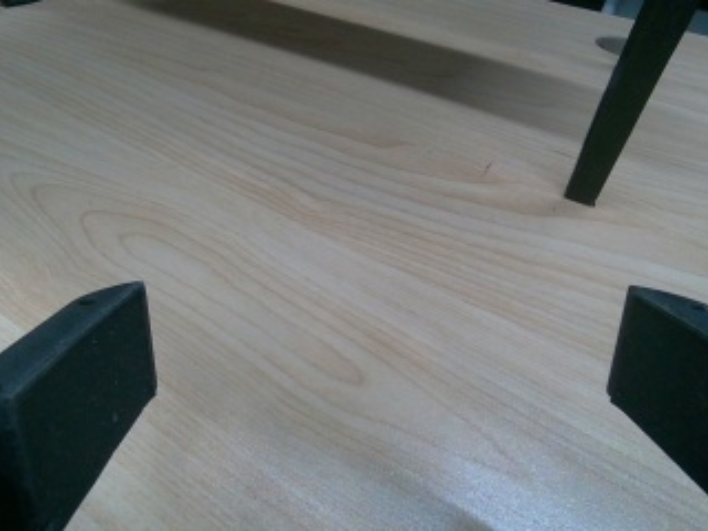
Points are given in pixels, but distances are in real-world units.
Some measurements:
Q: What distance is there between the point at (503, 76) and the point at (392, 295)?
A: About 6.9 inches.
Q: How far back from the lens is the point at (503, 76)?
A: About 10.1 inches.
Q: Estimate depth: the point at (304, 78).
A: About 9.1 inches.
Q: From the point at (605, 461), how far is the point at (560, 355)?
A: About 1.1 inches.
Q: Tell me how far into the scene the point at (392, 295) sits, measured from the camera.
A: About 5.3 inches.
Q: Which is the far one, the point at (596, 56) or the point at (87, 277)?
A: The point at (596, 56).
